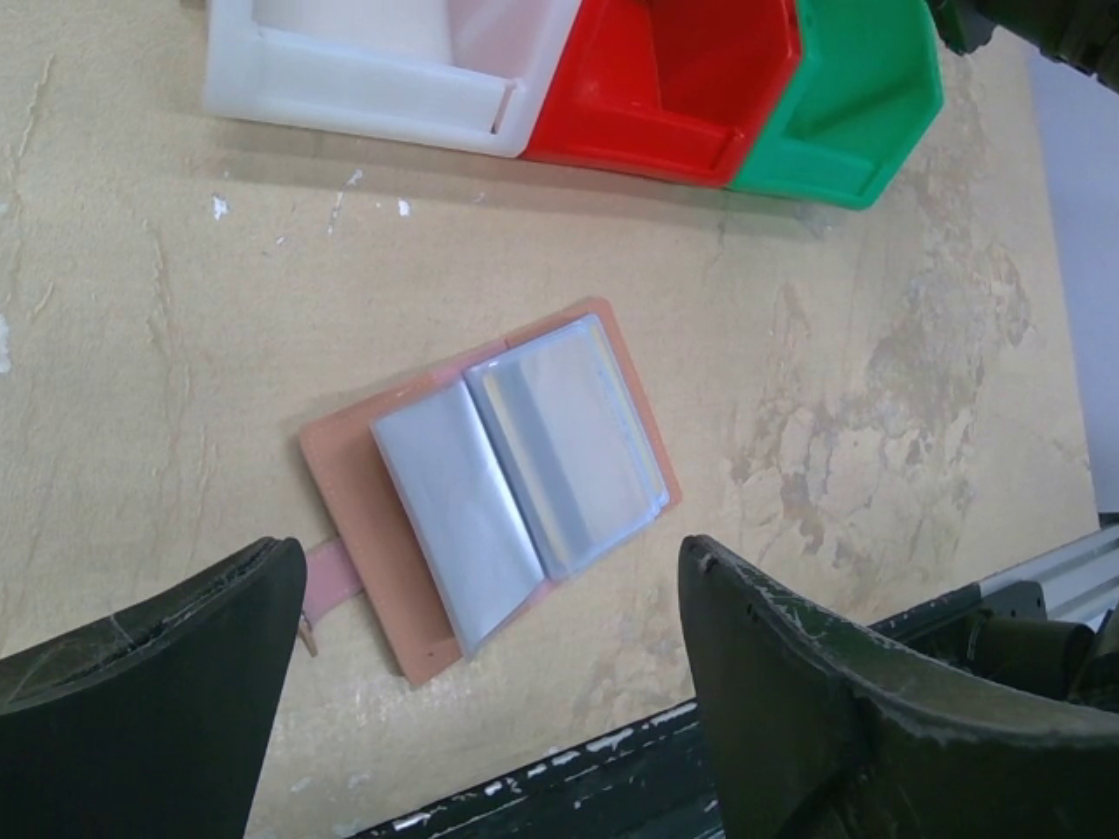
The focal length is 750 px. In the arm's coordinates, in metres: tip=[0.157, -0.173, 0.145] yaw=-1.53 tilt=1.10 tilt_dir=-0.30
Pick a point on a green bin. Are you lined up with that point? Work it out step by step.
Green bin: pixel (862, 97)
Spot straight below the gripper: (290, 552)
Error right in the image ≈ 0.284 m
Error up in the image ≈ 0.248 m
Image right, in the arm's axes = (cos(yaw), sin(yaw)) = (cos(-1.53), sin(-1.53)) = (0.041, -0.999)
Image up, in the arm's axes = (-sin(yaw), cos(yaw)) = (0.999, 0.041)
Move = error right * image right + error up * image up = 0.284 * (0.041, -0.999) + 0.248 * (0.999, 0.041) = (0.259, -0.274) m
New position = tip + move = (0.157, -0.173) + (0.259, -0.274) = (0.416, -0.447) m
Length of the move = sqrt(0.259^2 + (-0.274)^2) = 0.377 m
Lined up (within 0.02 m)? 0.377 >= 0.02, so no
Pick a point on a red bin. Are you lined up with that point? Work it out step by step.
Red bin: pixel (677, 65)
Spot straight below the gripper: (290, 552)
Error right in the image ≈ 0.174 m
Error up in the image ≈ 0.241 m
Image right, in the arm's axes = (cos(yaw), sin(yaw)) = (cos(-1.53), sin(-1.53)) = (0.041, -0.999)
Image up, in the arm's axes = (-sin(yaw), cos(yaw)) = (0.999, 0.041)
Move = error right * image right + error up * image up = 0.174 * (0.041, -0.999) + 0.241 * (0.999, 0.041) = (0.248, -0.164) m
New position = tip + move = (0.157, -0.173) + (0.248, -0.164) = (0.405, -0.337) m
Length of the move = sqrt(0.248^2 + (-0.164)^2) = 0.297 m
Lined up (within 0.02 m)? 0.297 >= 0.02, so no
